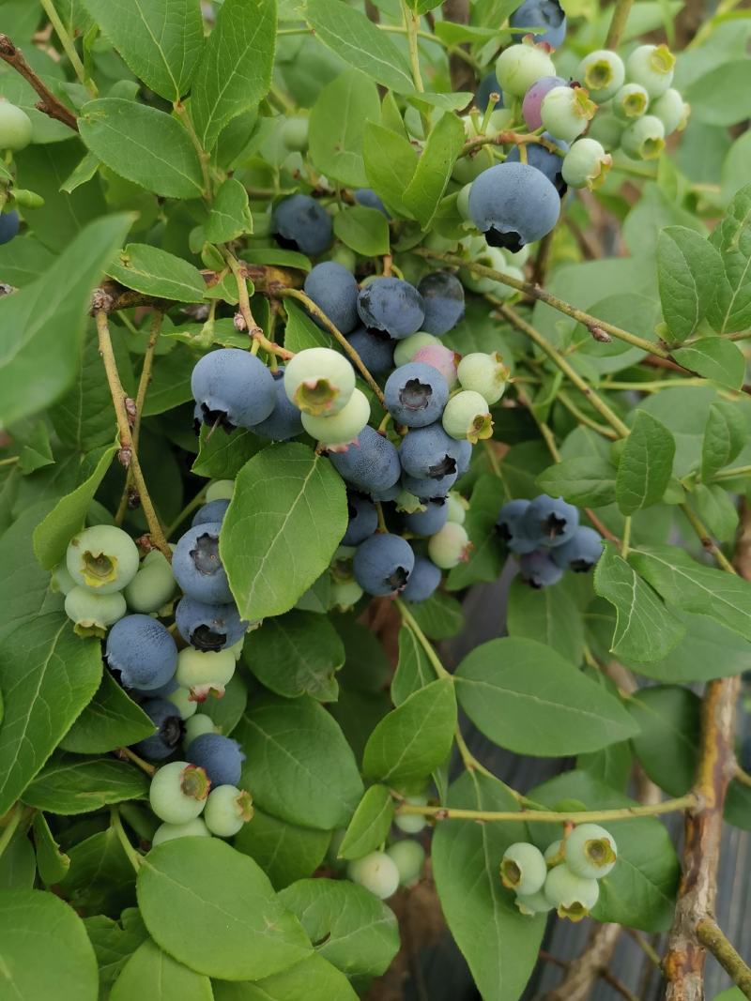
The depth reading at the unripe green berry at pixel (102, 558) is 0.231 m.
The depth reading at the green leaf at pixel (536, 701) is 0.286 m.
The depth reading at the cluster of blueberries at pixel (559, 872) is 0.269 m.
